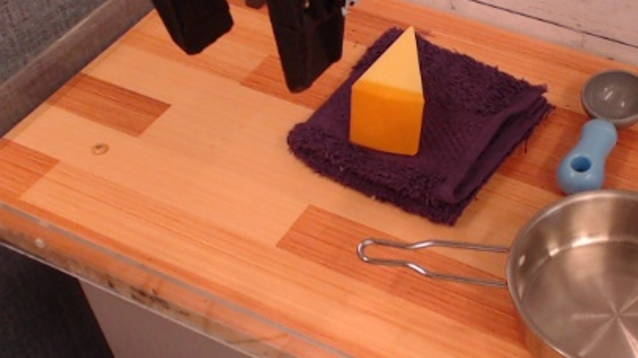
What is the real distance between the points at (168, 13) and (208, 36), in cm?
2.4
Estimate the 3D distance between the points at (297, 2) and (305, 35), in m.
0.014
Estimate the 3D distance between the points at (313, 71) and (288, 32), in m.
0.020
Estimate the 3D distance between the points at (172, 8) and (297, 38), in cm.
6.3
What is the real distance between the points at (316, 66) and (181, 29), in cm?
5.9
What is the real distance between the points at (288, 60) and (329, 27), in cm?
2.3
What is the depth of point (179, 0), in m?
0.369
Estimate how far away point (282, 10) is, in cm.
33.1
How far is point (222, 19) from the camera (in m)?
0.394
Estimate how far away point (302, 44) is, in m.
0.339
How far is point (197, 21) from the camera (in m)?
0.381
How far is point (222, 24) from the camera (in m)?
0.395
